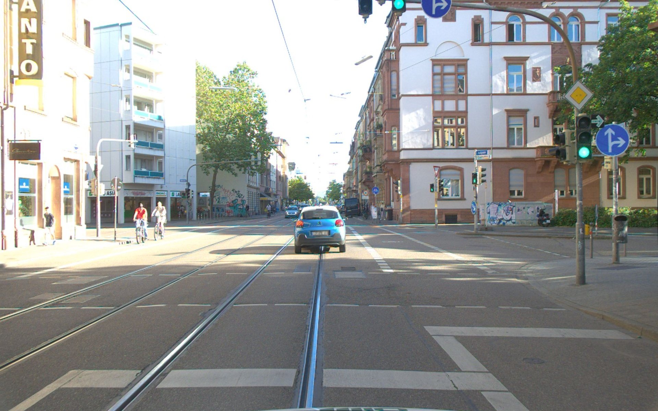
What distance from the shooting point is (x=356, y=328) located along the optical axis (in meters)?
7.02

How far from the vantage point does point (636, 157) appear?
43.6m

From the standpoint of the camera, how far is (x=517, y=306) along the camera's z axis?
879cm

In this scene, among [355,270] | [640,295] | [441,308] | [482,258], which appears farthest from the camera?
[482,258]

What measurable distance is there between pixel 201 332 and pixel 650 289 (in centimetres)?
755

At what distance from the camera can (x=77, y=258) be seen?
58.7 feet

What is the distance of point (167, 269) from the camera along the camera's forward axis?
13.8 m

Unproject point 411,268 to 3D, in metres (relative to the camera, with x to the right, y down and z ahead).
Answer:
(1.89, 1.56, 13.67)

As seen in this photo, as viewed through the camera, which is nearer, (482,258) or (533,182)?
(482,258)

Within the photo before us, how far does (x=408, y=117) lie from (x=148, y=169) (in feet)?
95.0

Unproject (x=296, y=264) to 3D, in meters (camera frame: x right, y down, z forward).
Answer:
(-0.98, 1.56, 14.50)

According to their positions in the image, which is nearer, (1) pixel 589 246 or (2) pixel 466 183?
(1) pixel 589 246

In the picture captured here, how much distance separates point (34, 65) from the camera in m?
19.4

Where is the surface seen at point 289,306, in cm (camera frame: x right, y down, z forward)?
(-70, 154, 854)

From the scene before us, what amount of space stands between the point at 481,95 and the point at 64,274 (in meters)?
36.5

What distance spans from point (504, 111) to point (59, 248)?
34.0 meters

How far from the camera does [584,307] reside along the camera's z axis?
8.79 metres

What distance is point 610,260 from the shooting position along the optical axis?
15.3 meters

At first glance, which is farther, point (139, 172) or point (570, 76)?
point (139, 172)

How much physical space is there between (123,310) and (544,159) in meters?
39.2

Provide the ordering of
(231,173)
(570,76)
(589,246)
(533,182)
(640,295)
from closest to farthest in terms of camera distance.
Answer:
1. (640,295)
2. (589,246)
3. (570,76)
4. (533,182)
5. (231,173)

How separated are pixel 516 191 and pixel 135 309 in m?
42.9

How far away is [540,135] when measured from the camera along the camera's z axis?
4310cm
